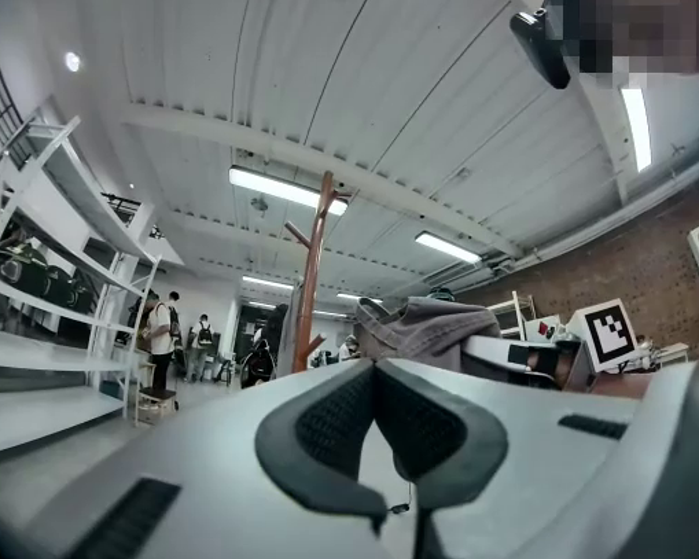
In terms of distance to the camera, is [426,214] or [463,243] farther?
[463,243]

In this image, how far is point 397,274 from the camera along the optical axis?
4.453 meters

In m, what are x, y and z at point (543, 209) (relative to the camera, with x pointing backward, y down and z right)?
(-2.118, -0.971, 2.757)

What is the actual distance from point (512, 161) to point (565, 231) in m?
2.242

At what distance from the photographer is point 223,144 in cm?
177.1

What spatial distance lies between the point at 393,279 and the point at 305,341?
443.5 cm

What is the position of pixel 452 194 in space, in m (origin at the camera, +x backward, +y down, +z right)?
(-2.230, -1.051, 1.261)

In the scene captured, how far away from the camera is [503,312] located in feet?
10.238

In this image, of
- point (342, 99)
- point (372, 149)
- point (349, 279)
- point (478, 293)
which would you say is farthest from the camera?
point (349, 279)

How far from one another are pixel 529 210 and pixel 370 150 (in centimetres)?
242.7

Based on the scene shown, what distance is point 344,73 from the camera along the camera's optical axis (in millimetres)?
1115

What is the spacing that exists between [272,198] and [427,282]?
3.504 m

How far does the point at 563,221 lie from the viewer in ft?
7.321

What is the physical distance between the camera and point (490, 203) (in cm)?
226.2

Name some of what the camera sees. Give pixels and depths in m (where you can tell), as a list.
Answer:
- pole (313, 269): 0.551 m
- cap (419, 324)

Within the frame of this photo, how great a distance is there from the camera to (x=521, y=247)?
10.334 ft

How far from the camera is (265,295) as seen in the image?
17.370 feet

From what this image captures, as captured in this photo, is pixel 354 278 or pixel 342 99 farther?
pixel 354 278
